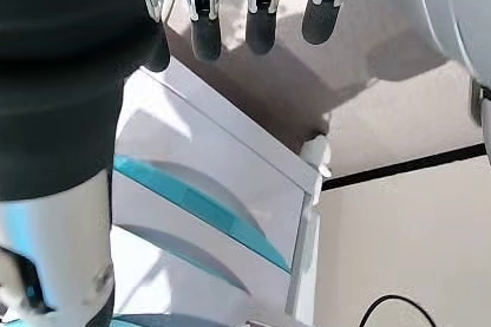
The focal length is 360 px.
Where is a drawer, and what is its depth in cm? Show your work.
Position in the image: (143, 213)
Edges: (188, 261), (208, 224)
Size in pixels = sqrt((208 - 188)^2 + (261 - 224)^2) = 42 px
Actual size: about 7.1 cm
Depth = focal length * actual size / size in pixels = 360 * 7.1 / 42 = 60.9 cm
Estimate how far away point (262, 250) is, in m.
0.710
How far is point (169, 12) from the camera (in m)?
0.754
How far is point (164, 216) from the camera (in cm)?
59.3
